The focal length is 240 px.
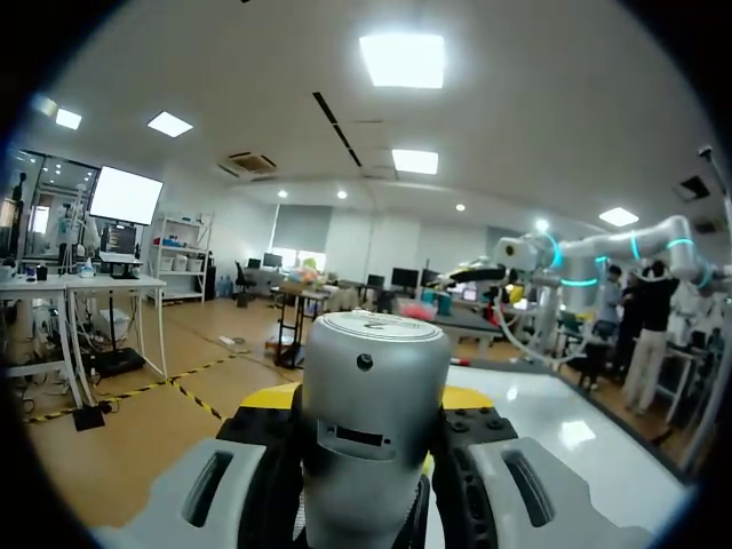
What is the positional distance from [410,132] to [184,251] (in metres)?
3.988

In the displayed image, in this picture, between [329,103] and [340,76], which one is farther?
[329,103]

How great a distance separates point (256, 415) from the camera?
0.072m

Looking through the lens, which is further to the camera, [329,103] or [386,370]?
[329,103]

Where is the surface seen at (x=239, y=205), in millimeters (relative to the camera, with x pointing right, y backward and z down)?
(-3033, -4774, -1788)

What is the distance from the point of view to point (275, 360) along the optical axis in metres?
2.237

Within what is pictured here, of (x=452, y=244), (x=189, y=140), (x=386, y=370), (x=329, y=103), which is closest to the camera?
(x=386, y=370)

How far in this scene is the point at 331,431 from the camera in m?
0.071

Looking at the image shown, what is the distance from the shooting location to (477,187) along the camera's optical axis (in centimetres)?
341.2

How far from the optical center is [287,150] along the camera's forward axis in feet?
9.834

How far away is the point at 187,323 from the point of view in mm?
2524

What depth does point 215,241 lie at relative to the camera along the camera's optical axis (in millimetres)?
4325

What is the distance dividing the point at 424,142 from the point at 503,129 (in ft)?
3.207

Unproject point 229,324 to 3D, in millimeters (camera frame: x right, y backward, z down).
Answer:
(-2013, -2974, 582)

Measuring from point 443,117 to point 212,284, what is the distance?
4.811m

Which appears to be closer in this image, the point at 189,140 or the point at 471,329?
the point at 471,329

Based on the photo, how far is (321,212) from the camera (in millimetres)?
5386

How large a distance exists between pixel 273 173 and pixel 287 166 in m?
0.505

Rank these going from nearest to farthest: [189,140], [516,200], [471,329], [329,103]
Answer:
[471,329], [329,103], [189,140], [516,200]

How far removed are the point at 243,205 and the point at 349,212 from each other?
8.326 ft

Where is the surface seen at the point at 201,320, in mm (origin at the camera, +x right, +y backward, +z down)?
(-2411, -2803, 536)

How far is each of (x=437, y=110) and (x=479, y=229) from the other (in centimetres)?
351.6

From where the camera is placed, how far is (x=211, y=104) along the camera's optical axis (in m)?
1.673
